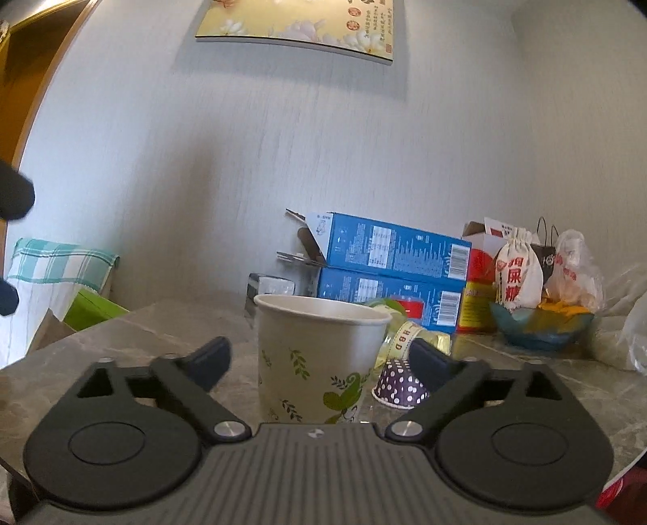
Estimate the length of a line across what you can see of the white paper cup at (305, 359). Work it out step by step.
Real span ~ 5.6 cm
Opposite edges: (258, 357), (374, 362)
Span in the image = sqrt((374 - 258)**2 + (362 - 357)**2) = 116 px
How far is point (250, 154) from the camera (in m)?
0.820
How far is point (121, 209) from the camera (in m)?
0.764
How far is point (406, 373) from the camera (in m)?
0.223
